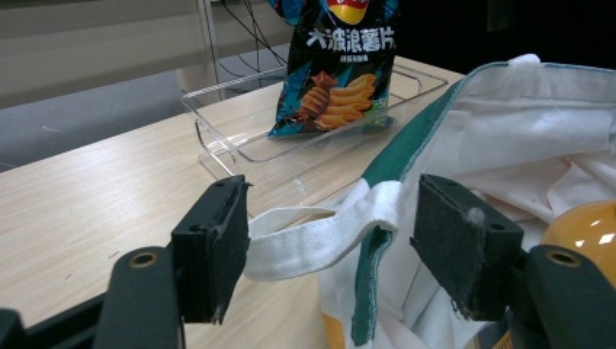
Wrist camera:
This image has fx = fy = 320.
I want to know how far the white strap seen at x=313, y=236 is from the camera. I need it in centimeters. A rough figure will do.
=> 12 centimetres
Distance of point x=241, y=211 from the lens? I need it in centimeters. A rough figure will do.
=> 9 centimetres
Work out which of point x=22, y=42 and point x=254, y=31 is closer to the camera.
=> point x=22, y=42
Camera-to-point x=490, y=229 range? I need it in centimeters. A rough figure will do.
=> 7 centimetres
How far back from the lens is point x=576, y=147? I need it in centimeters. A rough figure will do.
=> 25 centimetres
Need depth of point x=270, y=198 from the camera. I need it in centimeters. A rough figure will do.
=> 31 centimetres
In the actual world, point x=270, y=198 is how far from the white strap seen at x=313, y=236? I need it in centimeters. A rough figure will do.
=> 20 centimetres
Looking at this photo, what's the depth of point x=510, y=285? I need it in centimeters. A rough figure will do.
=> 7 centimetres
